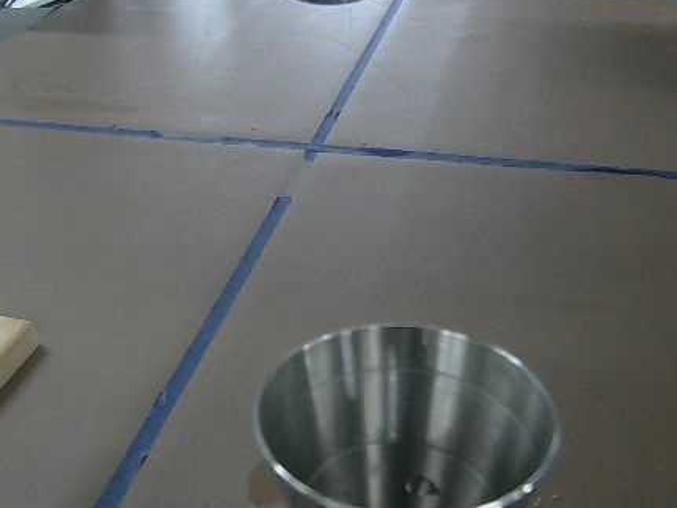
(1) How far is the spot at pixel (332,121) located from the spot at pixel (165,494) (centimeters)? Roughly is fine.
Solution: 36cm
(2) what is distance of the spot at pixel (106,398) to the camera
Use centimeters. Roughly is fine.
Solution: 37cm
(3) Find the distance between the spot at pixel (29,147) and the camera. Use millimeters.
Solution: 590mm
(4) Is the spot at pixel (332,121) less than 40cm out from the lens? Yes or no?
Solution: no
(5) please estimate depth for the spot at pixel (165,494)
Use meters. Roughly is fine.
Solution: 0.32m
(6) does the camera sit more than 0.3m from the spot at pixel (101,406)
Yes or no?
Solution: yes
